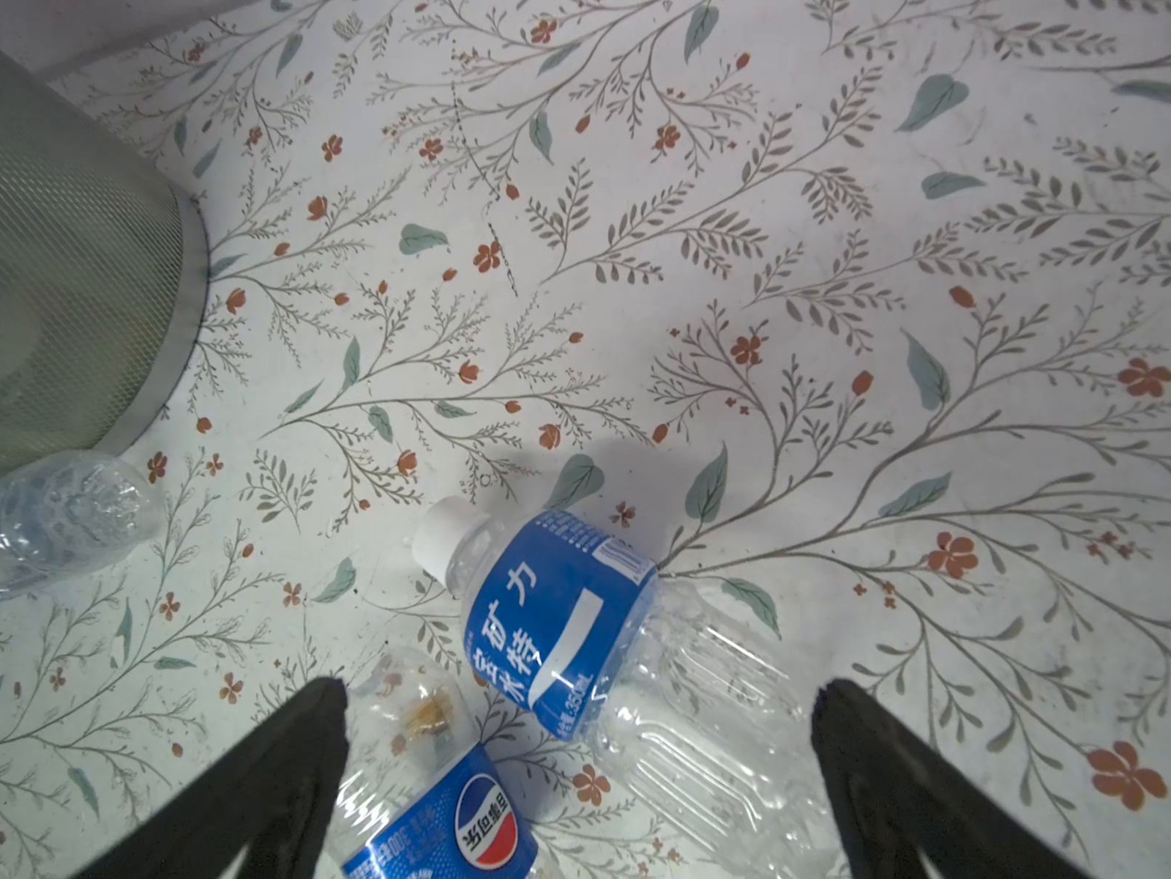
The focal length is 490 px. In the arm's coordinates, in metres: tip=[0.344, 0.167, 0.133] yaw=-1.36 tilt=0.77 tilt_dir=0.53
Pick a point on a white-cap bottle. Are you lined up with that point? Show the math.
White-cap bottle: pixel (554, 609)
Spot straight below the gripper: (668, 637)
Offset right in the image ≈ -0.027 m
Offset up in the image ≈ 0.013 m
Image right, in the arm's axes = (cos(yaw), sin(yaw)) = (cos(-1.36), sin(-1.36)) = (0.209, -0.978)
Image up, in the arm's axes = (-sin(yaw), cos(yaw)) = (0.978, 0.209)
Move = offset right · image right + offset up · image up = -0.027 · (0.209, -0.978) + 0.013 · (0.978, 0.209) = (0.007, 0.029) m
Goal = tip + move = (0.344, 0.167) + (0.007, 0.029) = (0.351, 0.196) m
Distance to move = √(0.007² + 0.029²) = 0.030 m
Lined up (within 0.02 m)? 0.030 ≥ 0.02, so no
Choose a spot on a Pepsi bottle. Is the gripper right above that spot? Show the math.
Pepsi bottle: pixel (448, 822)
Spot straight below the gripper: (668, 637)
Offset right in the image ≈ -0.069 m
Offset up in the image ≈ -0.053 m
Image right, in the arm's axes = (cos(yaw), sin(yaw)) = (cos(-1.36), sin(-1.36)) = (0.209, -0.978)
Image up, in the arm's axes = (-sin(yaw), cos(yaw)) = (0.978, 0.209)
Move = offset right · image right + offset up · image up = -0.069 · (0.209, -0.978) + (-0.053) · (0.978, 0.209) = (-0.066, 0.056) m
Goal = tip + move = (0.344, 0.167) + (-0.066, 0.056) = (0.278, 0.223) m
Distance to move = √((-0.066)² + 0.056²) = 0.087 m
Lined up (within 0.02 m)? 0.087 ≥ 0.02, so no
